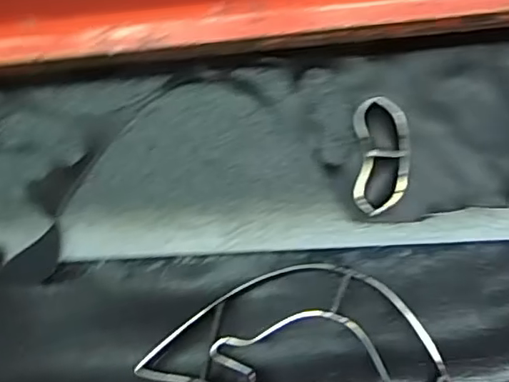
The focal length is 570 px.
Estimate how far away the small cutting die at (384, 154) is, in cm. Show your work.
Edges: (381, 96), (380, 215)
True size: about 8.6 cm
Size in the image = sqrt((381 - 380)^2 + (215 - 96)^2) = 119 px
Depth = focal length * true size / size in the image = 570 * 8.6 / 119 = 41.2 cm
